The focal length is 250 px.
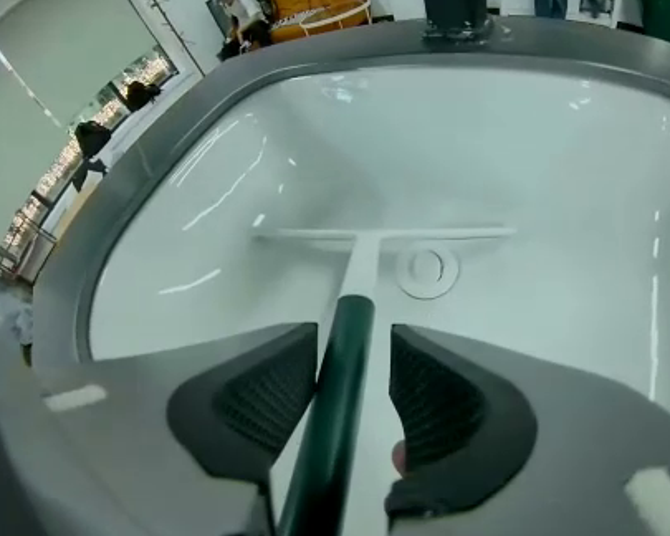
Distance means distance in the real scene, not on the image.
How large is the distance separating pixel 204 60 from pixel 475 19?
3972 millimetres

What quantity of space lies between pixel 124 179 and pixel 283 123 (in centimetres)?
18.7

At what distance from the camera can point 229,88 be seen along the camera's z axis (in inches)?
8.55

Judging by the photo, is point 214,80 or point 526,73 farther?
point 214,80

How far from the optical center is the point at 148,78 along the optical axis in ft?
7.22

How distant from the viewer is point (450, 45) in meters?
0.12

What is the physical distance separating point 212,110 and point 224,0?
277.3 centimetres

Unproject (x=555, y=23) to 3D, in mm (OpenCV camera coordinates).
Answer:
(175, -179, 89)

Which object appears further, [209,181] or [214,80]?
[214,80]

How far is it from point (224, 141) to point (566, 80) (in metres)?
0.30

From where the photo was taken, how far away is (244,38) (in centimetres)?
177.0

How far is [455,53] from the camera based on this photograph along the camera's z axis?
11.3cm

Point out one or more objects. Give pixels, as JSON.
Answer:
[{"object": "dark green handle", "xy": [333, 422]}, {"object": "white blade", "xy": [384, 234]}, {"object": "white sink", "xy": [631, 229]}]

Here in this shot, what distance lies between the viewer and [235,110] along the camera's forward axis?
21.3cm

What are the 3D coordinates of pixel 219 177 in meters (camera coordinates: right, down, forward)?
(-0.121, -0.087, 0.233)

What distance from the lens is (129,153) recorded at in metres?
0.25

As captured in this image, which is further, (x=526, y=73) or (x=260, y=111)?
(x=260, y=111)

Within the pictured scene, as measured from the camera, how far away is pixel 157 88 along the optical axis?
2.22 m
